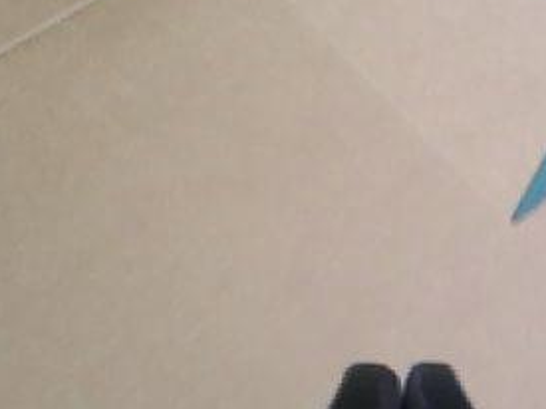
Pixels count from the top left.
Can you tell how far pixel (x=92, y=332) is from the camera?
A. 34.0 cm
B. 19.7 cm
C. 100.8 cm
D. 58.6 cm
A
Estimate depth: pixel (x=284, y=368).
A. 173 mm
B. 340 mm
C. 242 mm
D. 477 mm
B
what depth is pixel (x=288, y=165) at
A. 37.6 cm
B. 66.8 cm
A
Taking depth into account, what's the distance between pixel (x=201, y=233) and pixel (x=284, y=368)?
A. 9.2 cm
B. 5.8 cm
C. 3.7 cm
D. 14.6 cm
B
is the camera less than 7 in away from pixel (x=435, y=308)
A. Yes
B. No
B
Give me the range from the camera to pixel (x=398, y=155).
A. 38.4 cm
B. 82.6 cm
A
